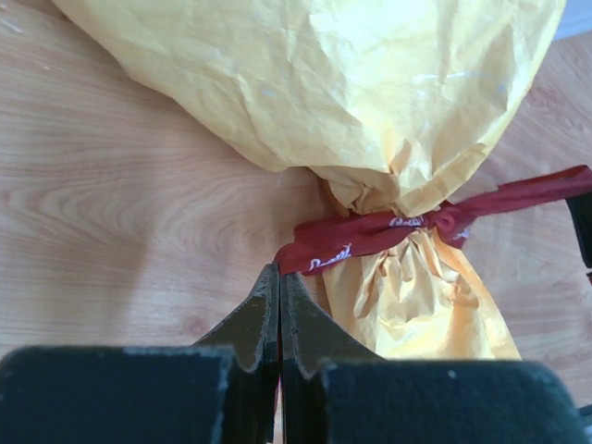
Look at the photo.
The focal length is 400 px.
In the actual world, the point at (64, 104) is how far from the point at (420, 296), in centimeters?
Best guess: 19.8 centimeters.
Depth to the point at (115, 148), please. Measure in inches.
7.2 inches or so.
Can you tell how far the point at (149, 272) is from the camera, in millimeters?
Estimated at 195 millimeters.
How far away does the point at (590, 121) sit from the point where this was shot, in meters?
The camera is 0.540 meters from the point at (590, 121).
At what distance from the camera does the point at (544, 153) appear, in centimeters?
Around 45.9 centimeters.
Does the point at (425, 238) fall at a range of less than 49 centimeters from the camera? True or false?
True
